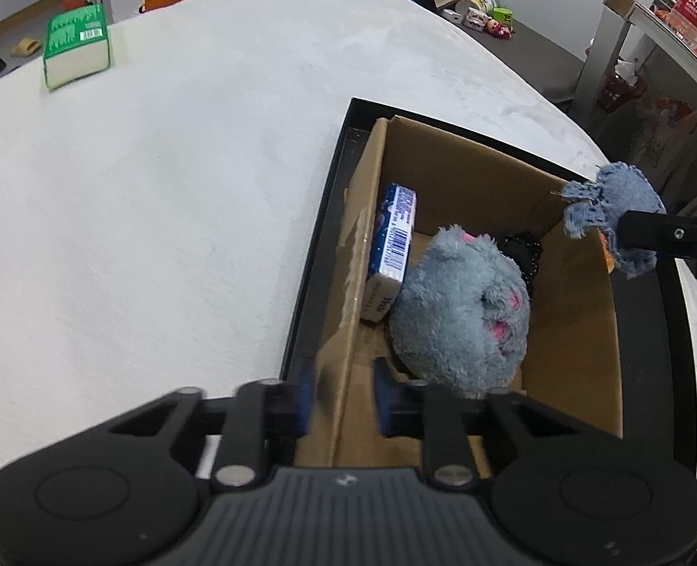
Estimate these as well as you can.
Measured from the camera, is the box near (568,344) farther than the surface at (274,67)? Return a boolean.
False

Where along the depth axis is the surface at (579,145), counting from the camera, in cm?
39.9 centimeters, roughly.

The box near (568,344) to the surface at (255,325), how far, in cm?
Estimated: 19.7 centimeters.

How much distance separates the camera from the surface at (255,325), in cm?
Maybe 23.1 centimeters.

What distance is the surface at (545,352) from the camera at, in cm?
Maybe 21.7 centimeters.

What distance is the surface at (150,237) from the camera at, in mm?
Roughly 247 millimeters.

